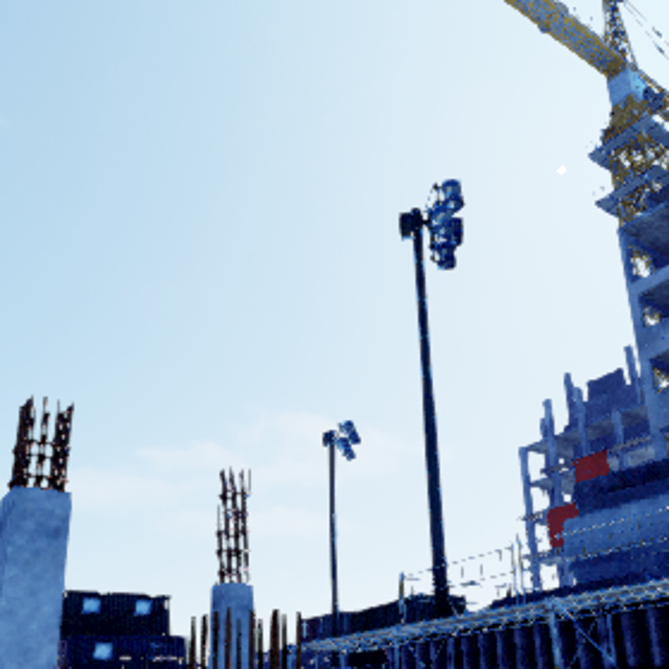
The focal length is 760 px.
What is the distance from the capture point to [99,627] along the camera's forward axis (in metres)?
41.2

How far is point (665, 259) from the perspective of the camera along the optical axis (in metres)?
47.2

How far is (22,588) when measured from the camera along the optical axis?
8124mm

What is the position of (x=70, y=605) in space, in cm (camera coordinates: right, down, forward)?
(-1398, 1474, 4091)

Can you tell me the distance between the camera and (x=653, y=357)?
133ft

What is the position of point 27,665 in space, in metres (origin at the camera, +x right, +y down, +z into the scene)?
(-3.14, 3.45, 7.84)

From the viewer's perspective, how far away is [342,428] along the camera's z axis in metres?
36.5

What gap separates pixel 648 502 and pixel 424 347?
6.91m

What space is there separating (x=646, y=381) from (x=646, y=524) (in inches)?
1055

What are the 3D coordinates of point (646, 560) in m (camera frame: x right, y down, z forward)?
(6.84, 4.97, 15.62)

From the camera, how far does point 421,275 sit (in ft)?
68.5

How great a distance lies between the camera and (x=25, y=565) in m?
8.24

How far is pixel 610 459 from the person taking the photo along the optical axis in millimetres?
69524

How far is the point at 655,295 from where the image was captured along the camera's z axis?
43638mm
